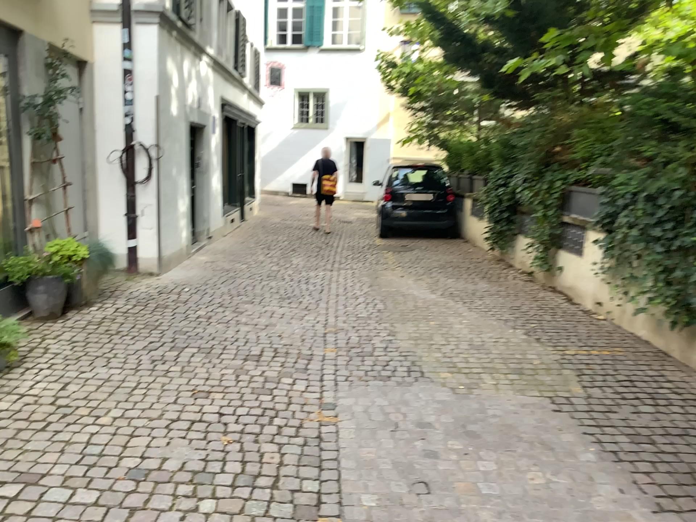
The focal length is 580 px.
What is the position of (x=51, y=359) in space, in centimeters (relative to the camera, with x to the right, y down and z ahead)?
(-197, 66, 391)

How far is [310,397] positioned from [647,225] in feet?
10.3

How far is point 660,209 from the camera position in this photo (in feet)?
14.8

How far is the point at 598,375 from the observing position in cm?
413

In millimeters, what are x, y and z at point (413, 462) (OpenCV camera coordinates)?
(348, 987, 2834)

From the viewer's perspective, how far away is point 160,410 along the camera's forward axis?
3260 mm

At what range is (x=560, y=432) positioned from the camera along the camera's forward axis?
319cm

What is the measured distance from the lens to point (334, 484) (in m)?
2.62

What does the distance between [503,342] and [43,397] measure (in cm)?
343

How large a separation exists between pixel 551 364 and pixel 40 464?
11.2 feet

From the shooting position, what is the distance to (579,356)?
179 inches

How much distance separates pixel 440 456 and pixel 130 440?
1555mm

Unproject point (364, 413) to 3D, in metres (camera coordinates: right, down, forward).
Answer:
(0.13, 0.89, 3.39)

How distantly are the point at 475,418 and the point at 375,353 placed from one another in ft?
4.10

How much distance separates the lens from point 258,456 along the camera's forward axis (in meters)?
2.83

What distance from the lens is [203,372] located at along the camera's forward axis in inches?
153

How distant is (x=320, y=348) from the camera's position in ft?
14.9
